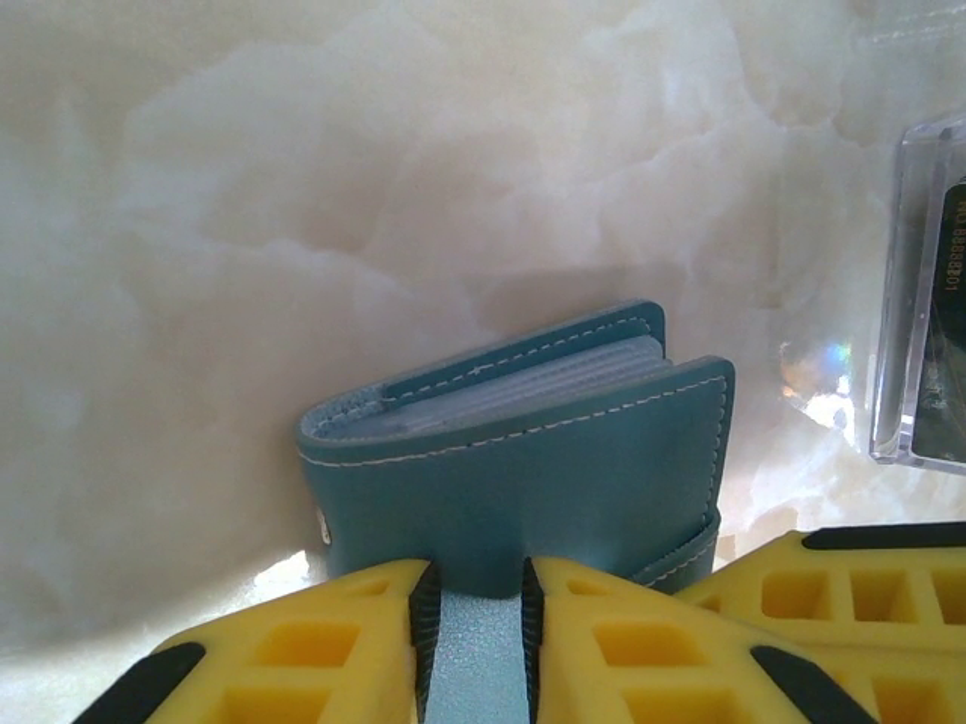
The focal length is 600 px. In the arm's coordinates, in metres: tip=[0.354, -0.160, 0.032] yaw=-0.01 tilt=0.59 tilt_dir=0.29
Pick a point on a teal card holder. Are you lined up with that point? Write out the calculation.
Teal card holder: pixel (559, 469)
Where the gripper would land: (478, 583)
Gap right in the image ≈ 0.013 m
Gap up in the image ≈ 0.018 m
Image right, in the arm's axes = (cos(yaw), sin(yaw)) = (cos(-0.01), sin(-0.01)) = (1.000, -0.010)
Image up, in the arm's axes = (-sin(yaw), cos(yaw)) = (0.010, 1.000)
Move = gap right * image right + gap up * image up = 0.013 * (1.000, -0.010) + 0.018 * (0.010, 1.000) = (0.013, 0.018) m
Target = tip + move = (0.354, -0.160) + (0.013, 0.018) = (0.367, -0.142) m
Length of the move = sqrt(0.013^2 + 0.018^2) = 0.022 m
Lined up (within 0.02 m)? 0.022 >= 0.02, so no
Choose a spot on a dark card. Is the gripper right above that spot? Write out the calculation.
Dark card: pixel (950, 334)
Where the gripper would land: (478, 583)
Gap right in the image ≈ 0.159 m
Gap up in the image ≈ 0.021 m
Image right, in the arm's axes = (cos(yaw), sin(yaw)) = (cos(-0.01), sin(-0.01)) = (1.000, -0.010)
Image up, in the arm's axes = (-sin(yaw), cos(yaw)) = (0.010, 1.000)
Move = gap right * image right + gap up * image up = 0.159 * (1.000, -0.010) + 0.021 * (0.010, 1.000) = (0.159, 0.019) m
Target = tip + move = (0.354, -0.160) + (0.159, 0.019) = (0.513, -0.141) m
Length of the move = sqrt(0.159^2 + 0.019^2) = 0.160 m
Lined up (within 0.02 m)? 0.160 >= 0.02, so no
